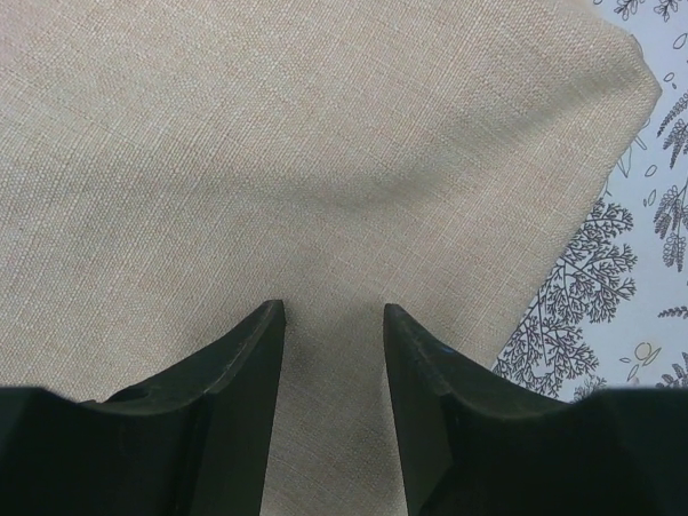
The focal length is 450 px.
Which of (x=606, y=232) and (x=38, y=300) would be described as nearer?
(x=38, y=300)

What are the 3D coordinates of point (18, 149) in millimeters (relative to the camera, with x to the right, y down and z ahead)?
(-94, -31, 127)

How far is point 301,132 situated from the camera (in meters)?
0.139

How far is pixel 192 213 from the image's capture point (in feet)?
0.456

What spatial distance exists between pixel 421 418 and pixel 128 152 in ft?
0.362

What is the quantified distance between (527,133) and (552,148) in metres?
0.012

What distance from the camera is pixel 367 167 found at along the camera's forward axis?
0.471 feet

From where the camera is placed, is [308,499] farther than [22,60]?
Yes

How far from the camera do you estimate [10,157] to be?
127 millimetres

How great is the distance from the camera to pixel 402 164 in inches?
5.75

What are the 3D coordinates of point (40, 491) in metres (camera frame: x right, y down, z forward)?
(-0.023, 0.017, 0.033)

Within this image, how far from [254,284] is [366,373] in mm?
51

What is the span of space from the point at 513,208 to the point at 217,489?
132 mm

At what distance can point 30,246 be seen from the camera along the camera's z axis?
0.133 meters

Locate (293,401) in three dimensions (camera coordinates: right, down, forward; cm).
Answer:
(-1.8, 5.0, 15.5)

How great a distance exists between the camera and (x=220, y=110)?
0.134 meters

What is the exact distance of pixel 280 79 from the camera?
136 mm

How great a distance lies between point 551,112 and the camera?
156 millimetres

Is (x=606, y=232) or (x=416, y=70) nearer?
(x=416, y=70)

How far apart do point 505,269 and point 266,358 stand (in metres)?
0.096
